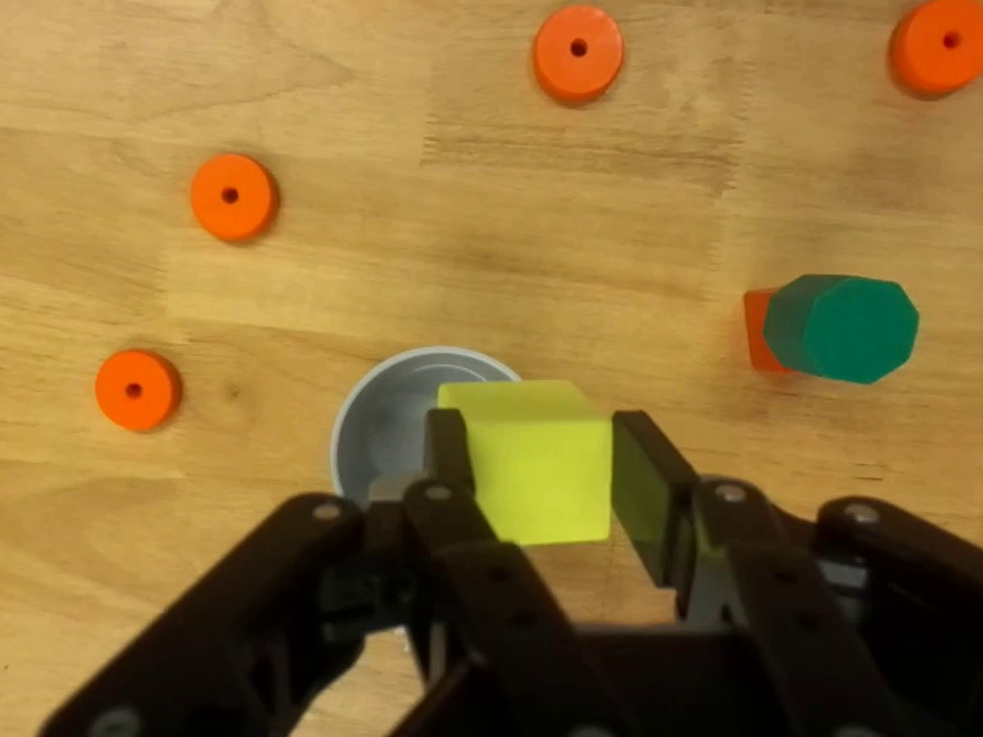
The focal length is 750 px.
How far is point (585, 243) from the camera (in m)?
0.33
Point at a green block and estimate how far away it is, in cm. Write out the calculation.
Position in the image: (860, 330)
Edges: (832, 379), (849, 276)
Span in the image = sqrt((849 - 832)^2 + (379 - 276)^2) = 104 px
Real span: about 3.6 cm
Distance from the camera = focal length * real span / span in the image = 750 * 3.6 / 104 = 26.0 cm
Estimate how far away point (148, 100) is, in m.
0.33
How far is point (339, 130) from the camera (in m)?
0.33
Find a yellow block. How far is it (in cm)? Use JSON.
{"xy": [545, 482], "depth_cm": 16.7}
